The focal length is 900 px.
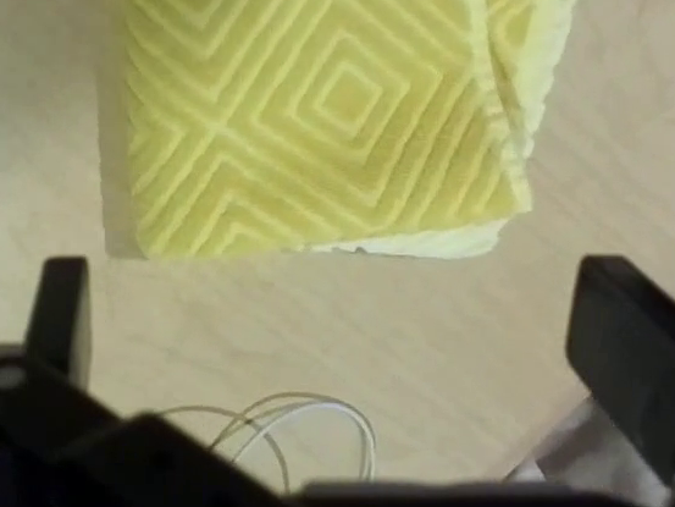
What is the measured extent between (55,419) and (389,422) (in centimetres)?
40.7

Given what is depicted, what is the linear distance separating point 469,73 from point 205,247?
0.131 meters

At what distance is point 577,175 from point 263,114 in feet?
0.598

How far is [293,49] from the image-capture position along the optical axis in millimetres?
358

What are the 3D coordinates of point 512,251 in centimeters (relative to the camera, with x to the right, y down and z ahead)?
(8.6, -0.2, 47.9)

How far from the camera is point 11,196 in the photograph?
36.0cm

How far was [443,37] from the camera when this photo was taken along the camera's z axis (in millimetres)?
376

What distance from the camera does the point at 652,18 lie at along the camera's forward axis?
0.449 meters

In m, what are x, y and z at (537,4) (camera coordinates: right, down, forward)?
(0.082, -0.105, 0.392)

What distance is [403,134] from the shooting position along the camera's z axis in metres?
0.387

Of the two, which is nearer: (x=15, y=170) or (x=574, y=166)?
(x=15, y=170)

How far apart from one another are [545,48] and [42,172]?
0.222 metres

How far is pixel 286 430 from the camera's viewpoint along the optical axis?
0.476 metres

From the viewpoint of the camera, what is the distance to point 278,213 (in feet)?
1.259

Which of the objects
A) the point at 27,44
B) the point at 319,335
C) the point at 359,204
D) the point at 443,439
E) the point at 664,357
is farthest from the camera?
the point at 443,439

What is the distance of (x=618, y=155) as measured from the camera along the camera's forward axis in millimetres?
477

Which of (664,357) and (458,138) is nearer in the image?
(664,357)

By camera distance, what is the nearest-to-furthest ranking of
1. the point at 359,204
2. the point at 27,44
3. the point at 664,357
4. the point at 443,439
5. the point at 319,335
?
the point at 664,357
the point at 27,44
the point at 359,204
the point at 319,335
the point at 443,439

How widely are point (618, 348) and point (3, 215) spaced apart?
279 millimetres

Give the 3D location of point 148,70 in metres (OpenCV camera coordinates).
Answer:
(-0.074, -0.073, 0.345)

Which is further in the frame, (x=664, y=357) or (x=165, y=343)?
(x=165, y=343)

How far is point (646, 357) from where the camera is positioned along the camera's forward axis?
147mm

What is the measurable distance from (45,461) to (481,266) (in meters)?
0.395
